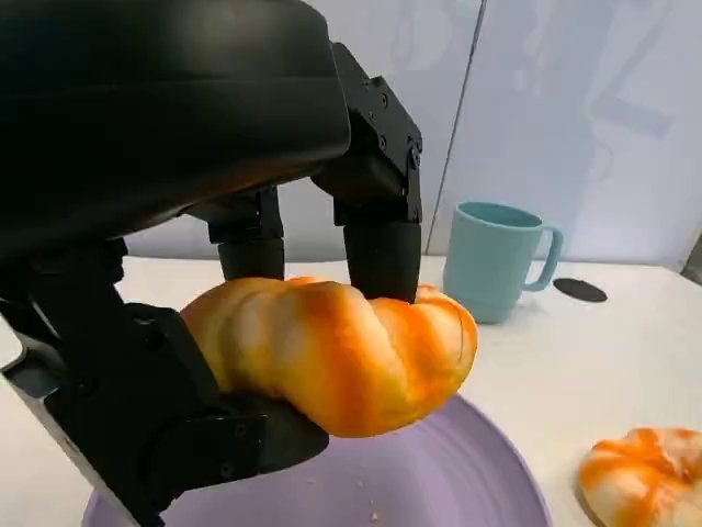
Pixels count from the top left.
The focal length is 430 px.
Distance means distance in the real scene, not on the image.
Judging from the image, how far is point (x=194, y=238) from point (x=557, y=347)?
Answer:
around 369 mm
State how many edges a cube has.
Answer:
A cube has 12 edges.
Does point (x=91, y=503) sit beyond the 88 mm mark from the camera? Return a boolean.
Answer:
true
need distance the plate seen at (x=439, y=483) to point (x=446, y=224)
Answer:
around 328 mm
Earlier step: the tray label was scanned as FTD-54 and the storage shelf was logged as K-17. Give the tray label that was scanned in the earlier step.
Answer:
FTD-54
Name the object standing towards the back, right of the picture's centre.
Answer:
It is a light teal mug with a handle.
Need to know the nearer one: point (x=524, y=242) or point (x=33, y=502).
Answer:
point (x=33, y=502)
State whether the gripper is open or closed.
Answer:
The gripper is partly closed around an object.
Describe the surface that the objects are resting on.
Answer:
A white tabletop
